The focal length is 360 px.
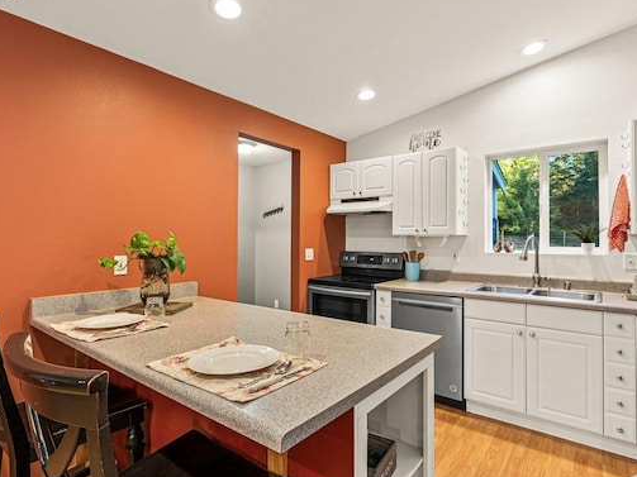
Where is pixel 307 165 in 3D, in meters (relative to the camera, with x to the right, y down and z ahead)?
(-0.10, -0.73, 3.55)

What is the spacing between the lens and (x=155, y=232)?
94.2 inches

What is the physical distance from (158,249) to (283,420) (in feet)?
5.88

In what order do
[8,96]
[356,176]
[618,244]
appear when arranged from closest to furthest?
1. [8,96]
2. [618,244]
3. [356,176]

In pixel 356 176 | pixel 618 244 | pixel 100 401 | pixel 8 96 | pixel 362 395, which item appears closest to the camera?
pixel 100 401

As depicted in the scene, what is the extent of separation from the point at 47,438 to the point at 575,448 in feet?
8.99

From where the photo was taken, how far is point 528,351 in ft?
7.71

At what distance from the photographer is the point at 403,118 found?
3.60m

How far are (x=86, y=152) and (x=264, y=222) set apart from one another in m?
3.10

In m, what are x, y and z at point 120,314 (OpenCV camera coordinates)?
(-0.96, 0.37, 1.83)

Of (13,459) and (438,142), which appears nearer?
(13,459)

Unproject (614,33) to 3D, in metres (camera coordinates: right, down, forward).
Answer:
(2.21, -1.53, 2.54)

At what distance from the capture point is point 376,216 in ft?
12.5

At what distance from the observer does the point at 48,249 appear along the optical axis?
6.41 feet

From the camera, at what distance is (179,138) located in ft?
8.26

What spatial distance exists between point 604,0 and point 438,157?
1.44 meters

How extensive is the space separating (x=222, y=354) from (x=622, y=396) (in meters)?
2.35

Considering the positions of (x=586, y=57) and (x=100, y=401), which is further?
(x=586, y=57)

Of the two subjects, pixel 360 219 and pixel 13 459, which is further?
pixel 360 219

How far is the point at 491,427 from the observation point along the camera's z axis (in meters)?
2.47

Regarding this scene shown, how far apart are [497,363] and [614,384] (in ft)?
2.16

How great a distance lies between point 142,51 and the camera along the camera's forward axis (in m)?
2.21

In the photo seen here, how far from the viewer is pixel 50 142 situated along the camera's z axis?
196cm
